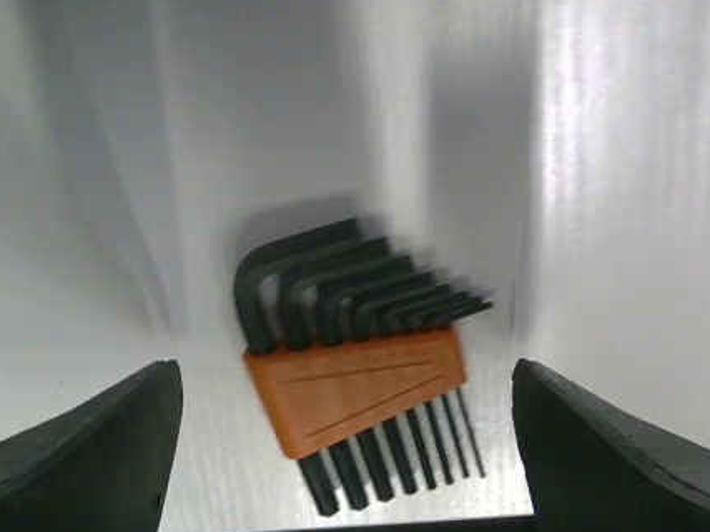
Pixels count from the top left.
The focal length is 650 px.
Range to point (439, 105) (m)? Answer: 0.133 m
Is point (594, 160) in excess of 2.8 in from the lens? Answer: yes
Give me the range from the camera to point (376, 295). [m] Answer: 0.148 m
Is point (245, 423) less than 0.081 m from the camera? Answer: no
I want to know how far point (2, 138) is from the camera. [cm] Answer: 13.7 cm
